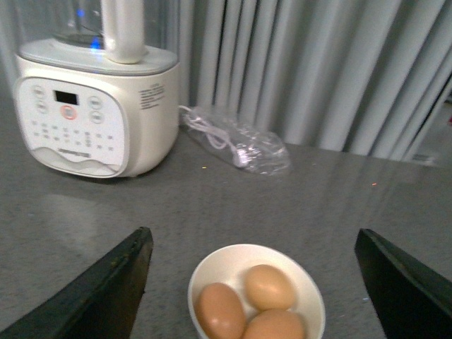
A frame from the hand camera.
Do I correct left or right to get aligned with the egg seen at (269, 289)?
Right
Quick one: gripper-relative move to the bowl seen at (227, 265), all three components, in centimeters?
Left: 0.8 cm, down: 15.8 cm, forward: 12.8 cm
How much should the hand move up or down, in its own frame, to line up with the egg seen at (269, 289), in centimeters?
Down: 15.7 cm
